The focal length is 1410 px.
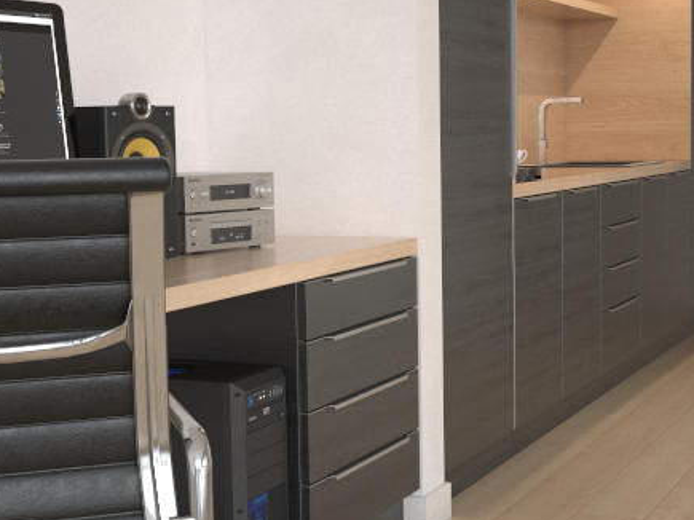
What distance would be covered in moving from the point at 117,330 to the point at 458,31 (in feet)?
7.57

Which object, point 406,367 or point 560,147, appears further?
point 560,147

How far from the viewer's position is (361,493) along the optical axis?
323 cm

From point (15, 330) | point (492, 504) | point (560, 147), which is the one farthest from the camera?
point (560, 147)

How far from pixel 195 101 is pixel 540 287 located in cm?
135

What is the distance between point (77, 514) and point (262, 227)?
165 cm

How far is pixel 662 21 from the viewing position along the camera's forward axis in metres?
6.52

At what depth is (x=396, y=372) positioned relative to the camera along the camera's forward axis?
3403 millimetres

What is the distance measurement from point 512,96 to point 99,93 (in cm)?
137

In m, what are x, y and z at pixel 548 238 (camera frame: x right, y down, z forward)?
(0.64, -0.07, 4.51)

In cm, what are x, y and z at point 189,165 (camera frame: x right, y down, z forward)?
(-41, -25, 366)

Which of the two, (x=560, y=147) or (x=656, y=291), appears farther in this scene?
(x=560, y=147)

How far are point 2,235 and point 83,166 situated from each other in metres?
0.13

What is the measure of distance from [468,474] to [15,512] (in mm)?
2506

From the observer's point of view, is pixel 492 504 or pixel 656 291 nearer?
pixel 492 504

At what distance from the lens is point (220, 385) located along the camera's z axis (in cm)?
279

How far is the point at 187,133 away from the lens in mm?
3644

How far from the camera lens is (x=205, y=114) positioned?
3722 mm

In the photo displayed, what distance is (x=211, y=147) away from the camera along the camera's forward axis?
3.73m

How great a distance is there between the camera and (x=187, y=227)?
3.09m

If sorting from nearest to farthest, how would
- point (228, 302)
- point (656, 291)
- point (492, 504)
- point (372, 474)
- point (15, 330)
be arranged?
point (15, 330)
point (228, 302)
point (372, 474)
point (492, 504)
point (656, 291)

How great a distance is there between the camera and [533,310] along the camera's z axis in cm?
439

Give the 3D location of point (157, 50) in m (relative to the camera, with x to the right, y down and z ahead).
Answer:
(-0.47, -0.52, 3.50)
